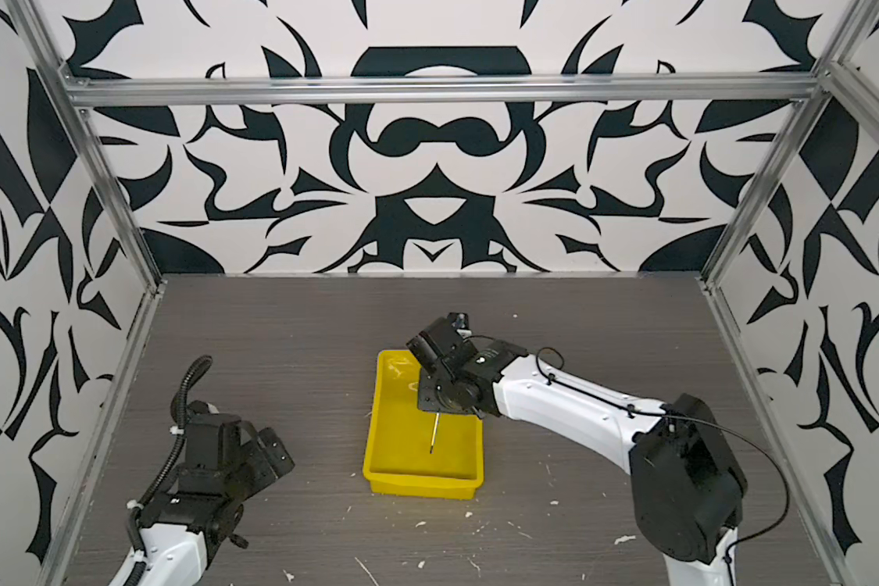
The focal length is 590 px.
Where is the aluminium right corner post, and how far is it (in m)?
(795, 130), 0.996 m
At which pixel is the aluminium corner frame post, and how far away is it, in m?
(111, 193), 1.094 m
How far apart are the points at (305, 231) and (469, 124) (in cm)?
39.1
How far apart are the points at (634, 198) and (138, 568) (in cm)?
103.3
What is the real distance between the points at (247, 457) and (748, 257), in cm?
101.4
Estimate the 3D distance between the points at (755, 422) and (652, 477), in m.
0.648
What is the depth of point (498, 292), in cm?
125.9
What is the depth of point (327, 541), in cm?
89.2
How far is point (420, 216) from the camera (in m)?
1.179
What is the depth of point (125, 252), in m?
1.188
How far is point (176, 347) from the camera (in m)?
1.242
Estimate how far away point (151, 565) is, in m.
0.534
